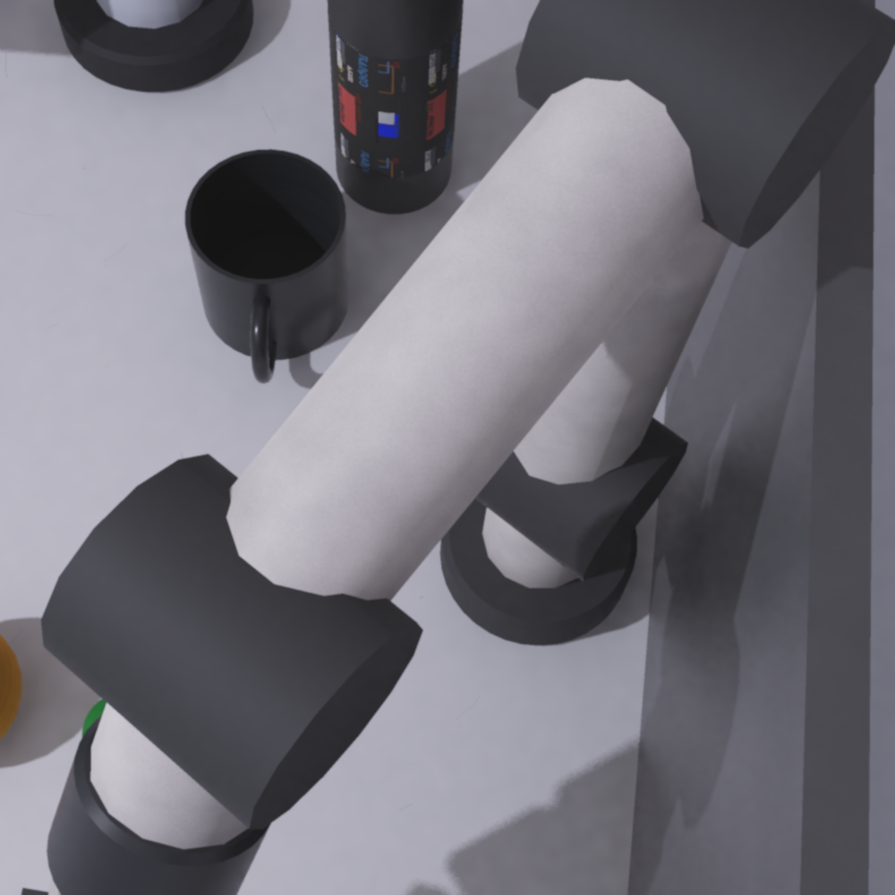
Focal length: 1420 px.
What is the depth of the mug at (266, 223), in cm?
84.5
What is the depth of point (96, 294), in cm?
88.3
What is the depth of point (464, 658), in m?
0.79
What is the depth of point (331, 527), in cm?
43.2
